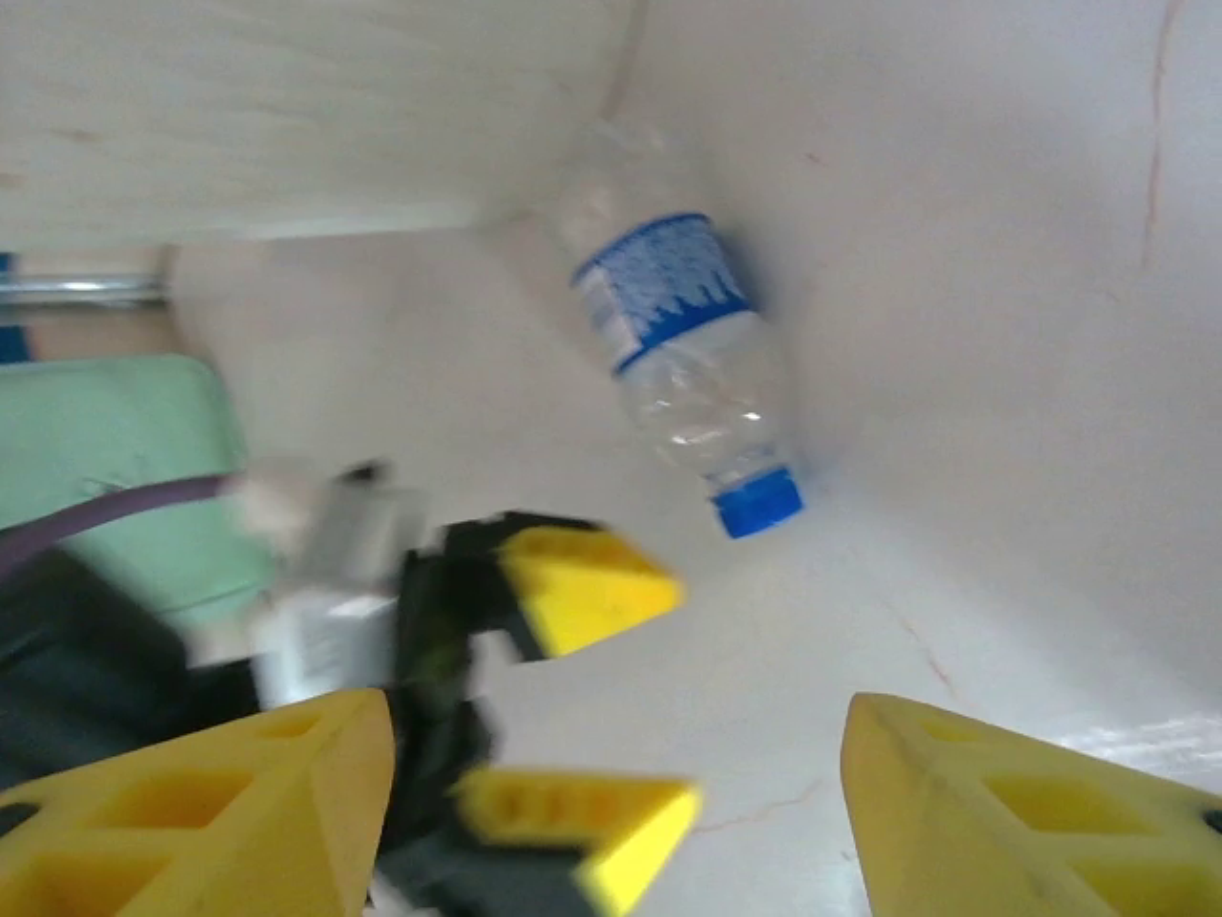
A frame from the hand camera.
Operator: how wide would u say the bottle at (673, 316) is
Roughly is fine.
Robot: The bottle at (673, 316) has a width of 53 millimetres.
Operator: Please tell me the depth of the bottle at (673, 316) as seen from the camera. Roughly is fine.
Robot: The distance between the lens and the bottle at (673, 316) is 268 millimetres.
